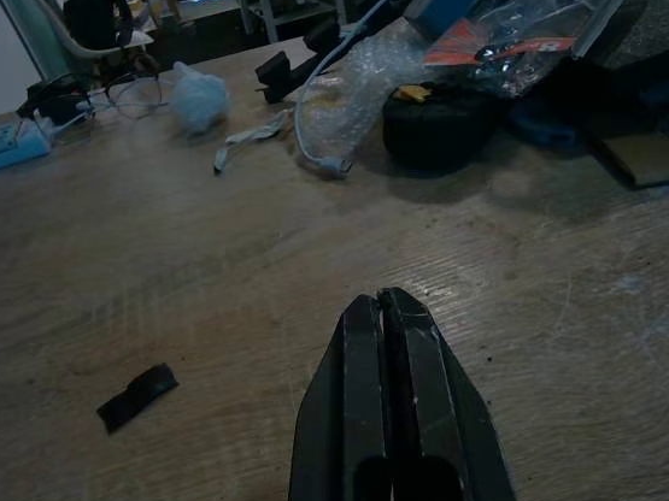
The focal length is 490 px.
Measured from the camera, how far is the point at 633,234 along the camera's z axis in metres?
0.25

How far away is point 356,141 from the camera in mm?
349

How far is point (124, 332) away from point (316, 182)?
15.9cm

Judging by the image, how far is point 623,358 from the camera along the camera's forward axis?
193 millimetres

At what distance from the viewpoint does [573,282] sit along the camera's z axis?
0.23 meters

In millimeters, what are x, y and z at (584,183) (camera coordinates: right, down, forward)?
(147, -39, 288)

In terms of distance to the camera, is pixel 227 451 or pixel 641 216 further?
pixel 641 216

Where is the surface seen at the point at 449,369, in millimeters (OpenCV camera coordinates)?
(18, 19, 79)

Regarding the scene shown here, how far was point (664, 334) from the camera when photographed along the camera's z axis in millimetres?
198

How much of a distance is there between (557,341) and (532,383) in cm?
2.5

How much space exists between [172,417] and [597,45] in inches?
12.51

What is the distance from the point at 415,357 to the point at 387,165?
0.922 ft

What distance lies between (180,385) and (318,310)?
73mm

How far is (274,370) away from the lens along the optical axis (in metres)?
0.22

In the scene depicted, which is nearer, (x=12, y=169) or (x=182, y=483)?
(x=182, y=483)

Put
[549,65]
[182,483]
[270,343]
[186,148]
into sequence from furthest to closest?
[186,148]
[549,65]
[270,343]
[182,483]

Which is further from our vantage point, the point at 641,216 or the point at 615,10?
the point at 615,10

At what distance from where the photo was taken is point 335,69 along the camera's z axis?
407mm

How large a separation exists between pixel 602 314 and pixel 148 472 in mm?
198

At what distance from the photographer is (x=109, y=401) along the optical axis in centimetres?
22.9

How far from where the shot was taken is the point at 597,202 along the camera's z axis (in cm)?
27.3

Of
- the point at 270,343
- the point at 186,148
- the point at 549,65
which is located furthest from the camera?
the point at 186,148

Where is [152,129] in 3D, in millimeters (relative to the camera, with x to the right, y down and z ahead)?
(-181, -121, 495)
